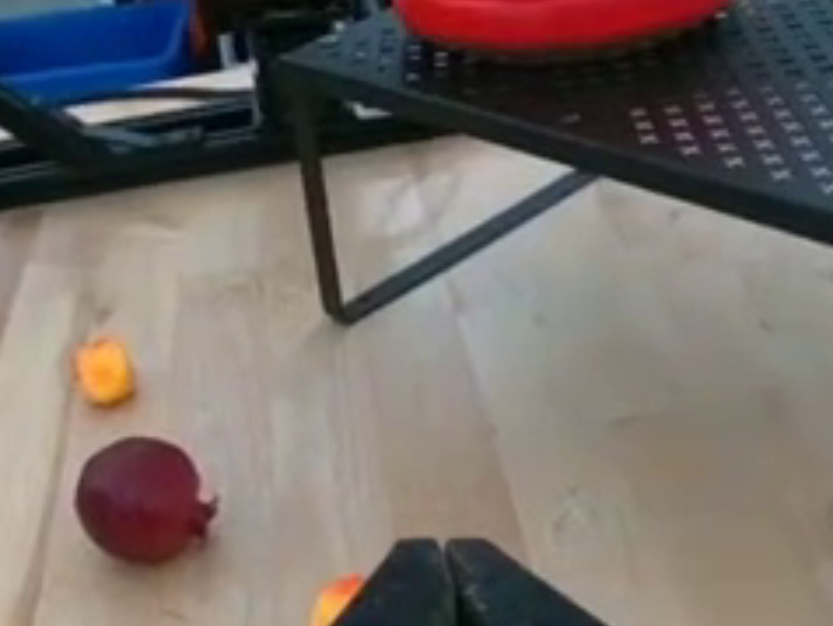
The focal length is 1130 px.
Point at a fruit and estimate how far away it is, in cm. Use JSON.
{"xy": [138, 505], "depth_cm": 42.4}
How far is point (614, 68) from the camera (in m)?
0.426
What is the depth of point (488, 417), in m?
0.488
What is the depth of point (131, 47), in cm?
256.5
